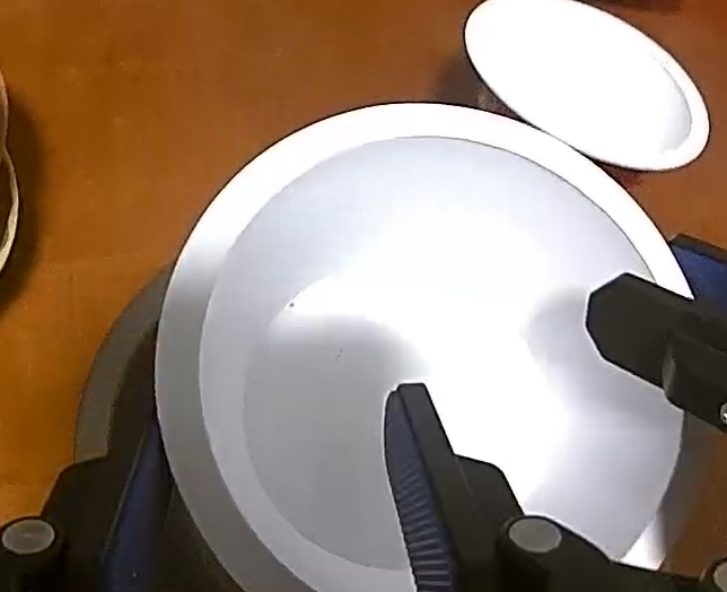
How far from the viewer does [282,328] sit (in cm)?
14.9

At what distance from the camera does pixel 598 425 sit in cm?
15.1

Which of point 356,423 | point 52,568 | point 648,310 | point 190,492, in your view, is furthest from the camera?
point 356,423

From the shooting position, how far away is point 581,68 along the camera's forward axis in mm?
291

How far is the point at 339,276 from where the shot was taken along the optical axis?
0.509 feet

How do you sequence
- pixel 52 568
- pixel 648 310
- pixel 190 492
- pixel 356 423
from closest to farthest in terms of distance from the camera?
pixel 52 568 < pixel 190 492 < pixel 648 310 < pixel 356 423

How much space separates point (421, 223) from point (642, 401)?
64 mm

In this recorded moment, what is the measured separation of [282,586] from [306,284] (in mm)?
69

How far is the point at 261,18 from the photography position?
0.33m

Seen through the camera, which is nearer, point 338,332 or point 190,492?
point 190,492

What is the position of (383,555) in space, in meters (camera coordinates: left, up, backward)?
(-0.005, -0.054, -0.136)

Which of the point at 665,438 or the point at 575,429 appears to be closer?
the point at 665,438

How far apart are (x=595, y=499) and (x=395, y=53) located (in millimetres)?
254

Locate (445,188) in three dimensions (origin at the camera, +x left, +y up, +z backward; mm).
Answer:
(-18, 23, -149)

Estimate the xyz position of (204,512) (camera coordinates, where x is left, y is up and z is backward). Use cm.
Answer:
(2.4, -3.4, -10.3)

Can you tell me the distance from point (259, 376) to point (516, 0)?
222mm

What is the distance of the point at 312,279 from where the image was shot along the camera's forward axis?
15.2cm

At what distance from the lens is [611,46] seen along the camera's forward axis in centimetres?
28.9

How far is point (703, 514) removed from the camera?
22.1 cm

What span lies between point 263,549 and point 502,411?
74mm

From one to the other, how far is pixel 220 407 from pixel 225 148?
0.18m

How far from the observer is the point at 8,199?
20.2 cm

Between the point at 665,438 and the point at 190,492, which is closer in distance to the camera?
the point at 190,492
